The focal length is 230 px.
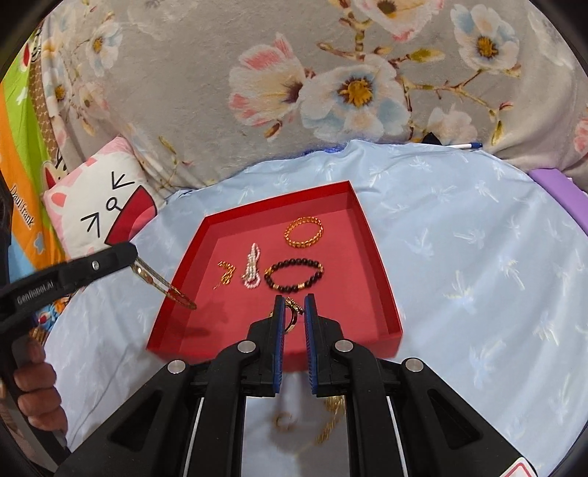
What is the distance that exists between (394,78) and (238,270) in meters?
0.437

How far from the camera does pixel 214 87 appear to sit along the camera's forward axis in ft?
1.205

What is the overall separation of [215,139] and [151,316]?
411 millimetres

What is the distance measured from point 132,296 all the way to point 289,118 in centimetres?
47.0

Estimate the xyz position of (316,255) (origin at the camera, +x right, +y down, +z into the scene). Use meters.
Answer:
(0.027, 0.011, 0.290)

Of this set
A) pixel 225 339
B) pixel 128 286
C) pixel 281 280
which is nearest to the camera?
pixel 225 339

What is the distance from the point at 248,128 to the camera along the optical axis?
17.78 inches

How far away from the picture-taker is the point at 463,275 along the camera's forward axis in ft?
0.653

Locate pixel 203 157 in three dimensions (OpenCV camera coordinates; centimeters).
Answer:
(-23.7, -23.1, 51.9)

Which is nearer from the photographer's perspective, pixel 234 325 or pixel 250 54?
pixel 234 325

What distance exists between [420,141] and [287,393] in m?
0.524

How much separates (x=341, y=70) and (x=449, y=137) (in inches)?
10.67

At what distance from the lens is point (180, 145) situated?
490 millimetres

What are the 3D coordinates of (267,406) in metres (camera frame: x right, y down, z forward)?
(-0.025, 0.141, 0.165)

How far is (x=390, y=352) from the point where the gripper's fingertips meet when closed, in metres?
0.094

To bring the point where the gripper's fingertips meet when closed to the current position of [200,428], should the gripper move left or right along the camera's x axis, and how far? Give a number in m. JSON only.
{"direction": "left", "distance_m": 0.026}

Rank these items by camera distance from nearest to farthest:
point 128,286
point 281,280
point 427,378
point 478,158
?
1. point 427,378
2. point 281,280
3. point 478,158
4. point 128,286

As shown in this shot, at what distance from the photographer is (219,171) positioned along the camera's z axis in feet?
1.826

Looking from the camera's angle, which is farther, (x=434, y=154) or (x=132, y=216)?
(x=132, y=216)

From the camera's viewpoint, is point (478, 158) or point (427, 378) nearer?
point (427, 378)

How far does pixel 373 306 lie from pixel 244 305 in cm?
14.7

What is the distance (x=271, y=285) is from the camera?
0.871 ft

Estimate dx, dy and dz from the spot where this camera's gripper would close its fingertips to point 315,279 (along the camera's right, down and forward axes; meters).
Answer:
(0.022, 0.001, 0.128)

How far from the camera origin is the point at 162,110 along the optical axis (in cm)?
40.7

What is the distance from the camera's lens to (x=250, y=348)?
0.076 m

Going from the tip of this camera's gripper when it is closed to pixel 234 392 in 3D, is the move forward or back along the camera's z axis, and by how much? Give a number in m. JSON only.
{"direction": "back", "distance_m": 0.073}

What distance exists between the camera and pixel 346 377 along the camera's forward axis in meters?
0.067
